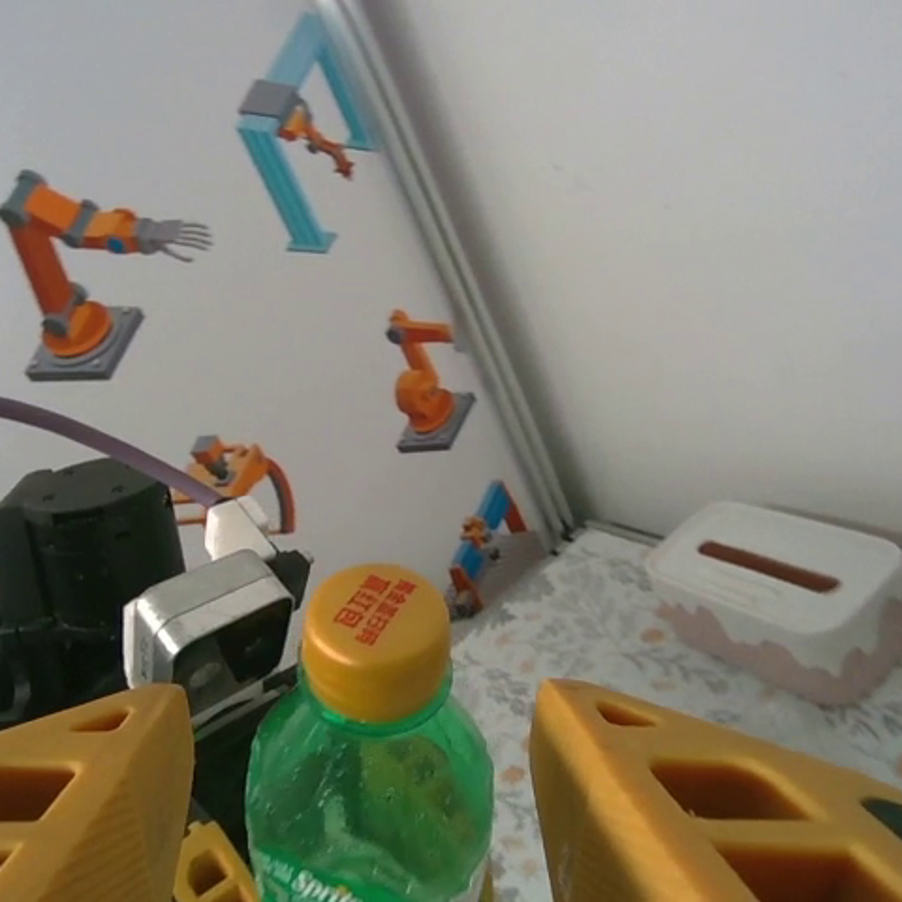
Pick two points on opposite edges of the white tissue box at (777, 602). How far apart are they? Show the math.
Physical size: about 14.8 cm
Endpoints: (758, 675), (801, 518)
Apparent size = sqrt((801 - 758)^2 + (675 - 518)^2) = 163 px
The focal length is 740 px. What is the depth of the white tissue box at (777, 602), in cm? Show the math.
Distance from the camera = focal length * physical size / apparent size = 740 * 14.8 / 163 = 67.2 cm
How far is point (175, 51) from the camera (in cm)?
71.4
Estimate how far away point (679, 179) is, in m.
0.638
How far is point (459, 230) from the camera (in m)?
0.885
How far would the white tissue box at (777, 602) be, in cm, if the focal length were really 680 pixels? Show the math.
Distance from the camera = focal length * physical size / apparent size = 680 * 14.8 / 163 = 61.7 cm
